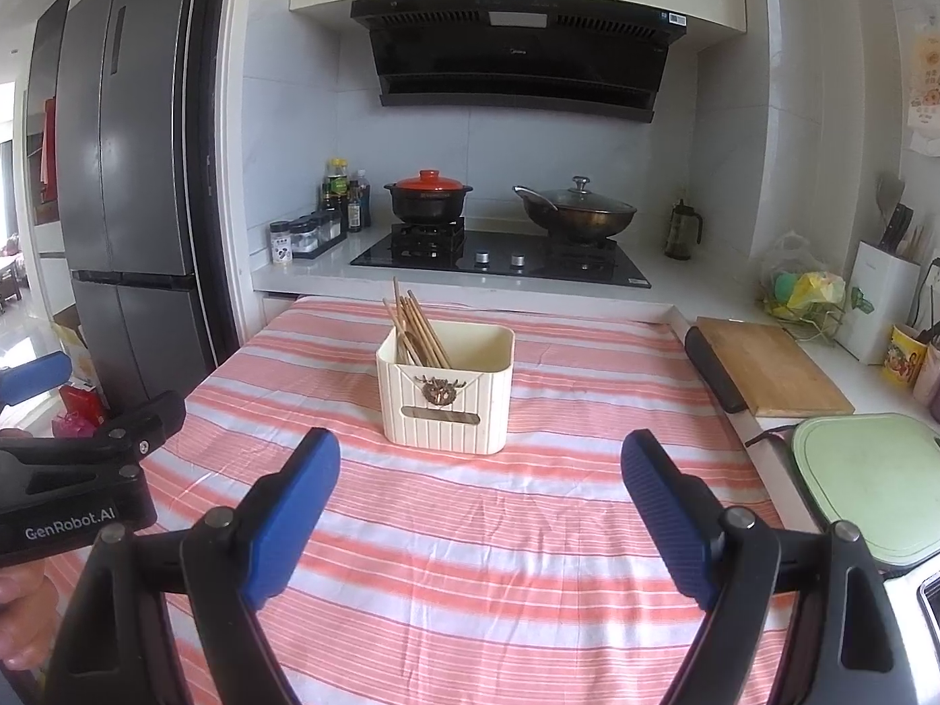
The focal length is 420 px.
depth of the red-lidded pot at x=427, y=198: 106.3 centimeters
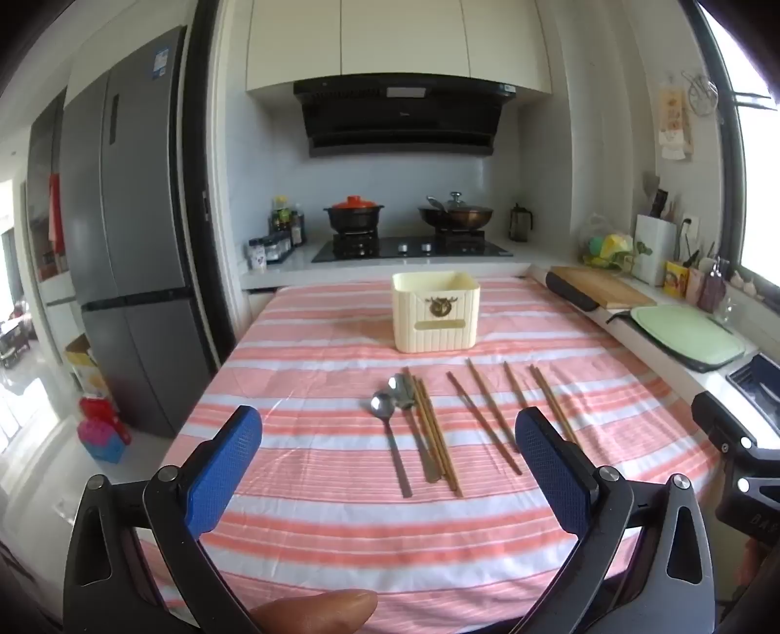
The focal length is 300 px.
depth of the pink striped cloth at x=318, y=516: 26.9 centimeters
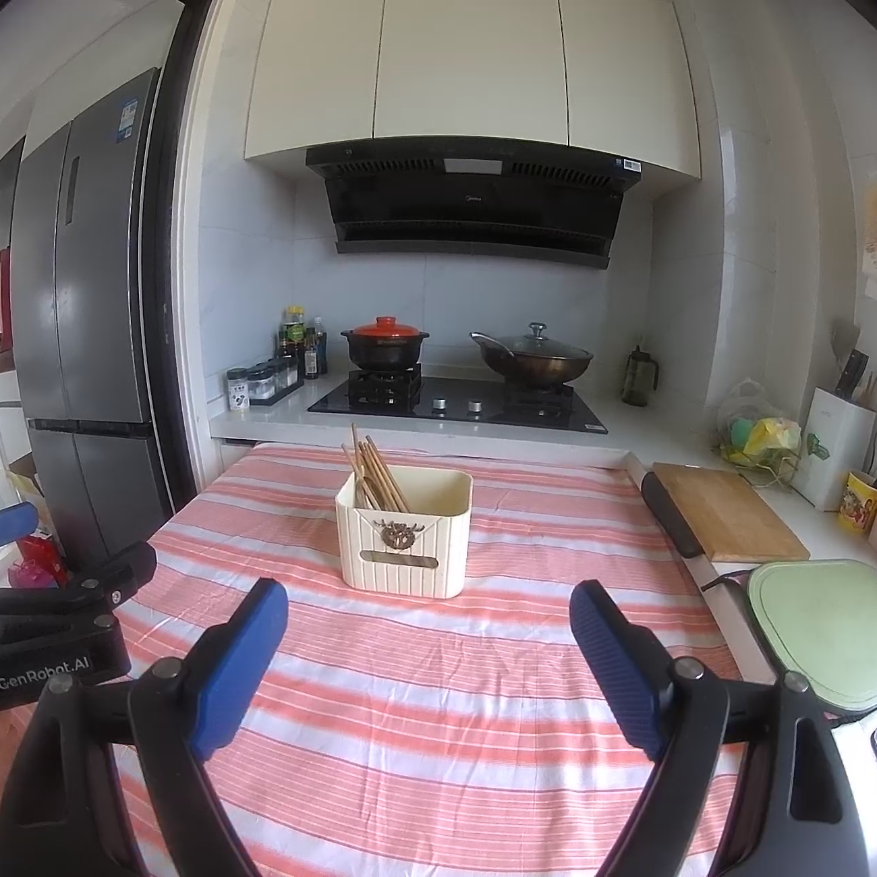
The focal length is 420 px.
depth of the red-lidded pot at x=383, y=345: 107.2 centimeters
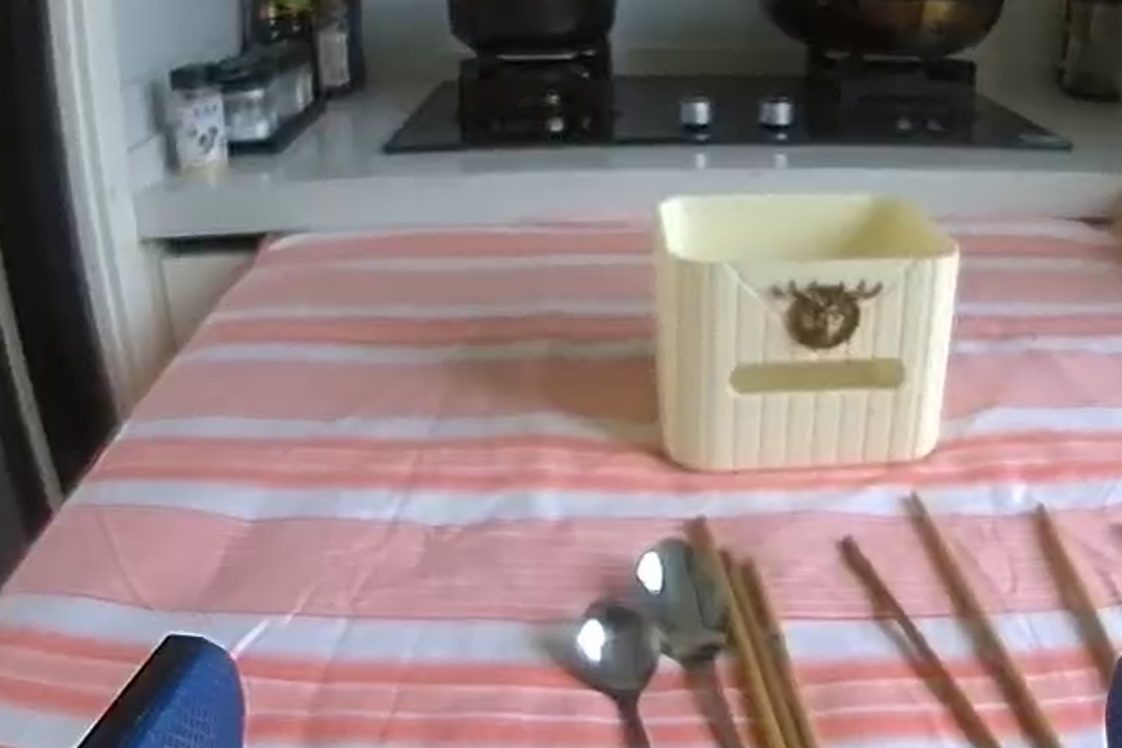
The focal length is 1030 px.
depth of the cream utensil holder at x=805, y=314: 53.5 centimeters
